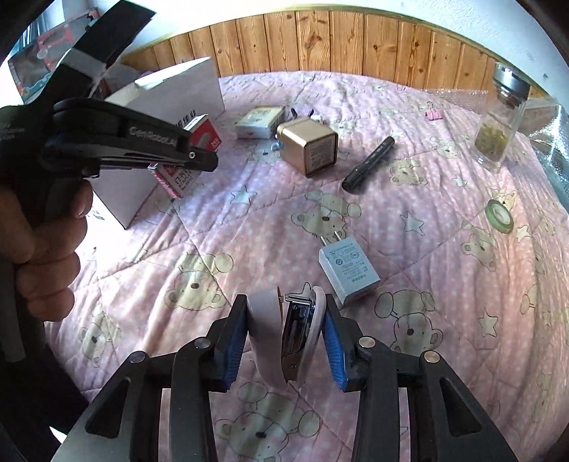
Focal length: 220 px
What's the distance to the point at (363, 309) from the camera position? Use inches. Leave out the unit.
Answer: 5.9
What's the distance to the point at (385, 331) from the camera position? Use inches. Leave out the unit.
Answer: 5.4
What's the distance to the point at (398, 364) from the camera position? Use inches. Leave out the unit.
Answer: 2.6
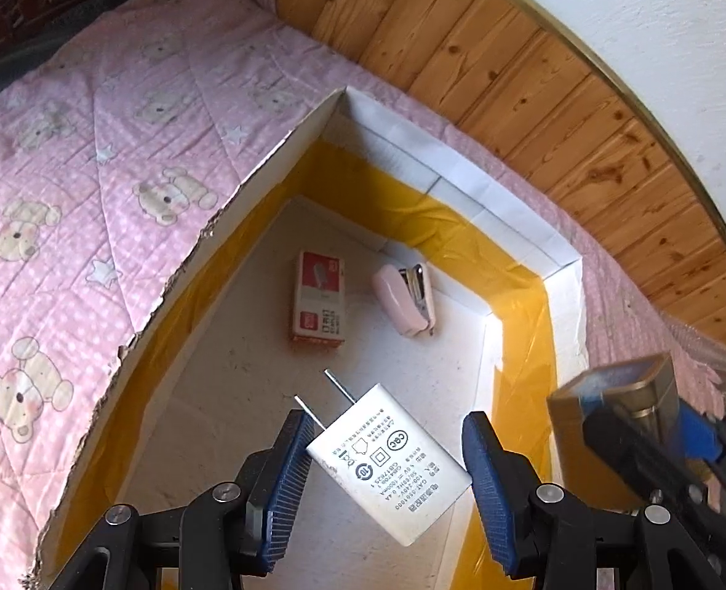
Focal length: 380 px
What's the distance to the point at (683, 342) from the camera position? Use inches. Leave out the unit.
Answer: 24.0
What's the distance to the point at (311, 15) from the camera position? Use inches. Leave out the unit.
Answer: 18.2
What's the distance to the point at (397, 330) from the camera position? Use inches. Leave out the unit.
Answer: 11.8
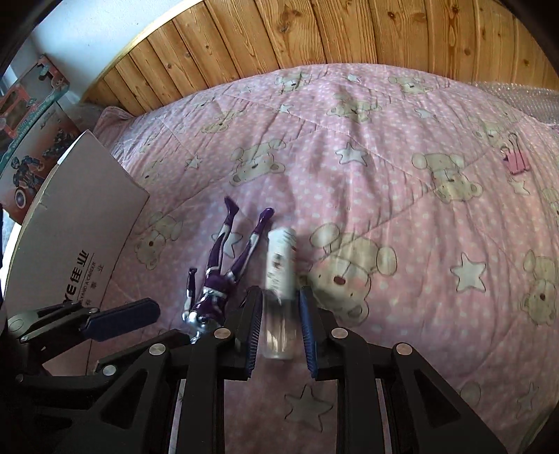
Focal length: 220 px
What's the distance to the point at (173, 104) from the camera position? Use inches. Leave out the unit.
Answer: 16.3
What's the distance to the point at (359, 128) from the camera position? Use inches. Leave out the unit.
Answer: 7.1
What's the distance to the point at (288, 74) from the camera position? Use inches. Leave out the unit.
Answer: 11.3
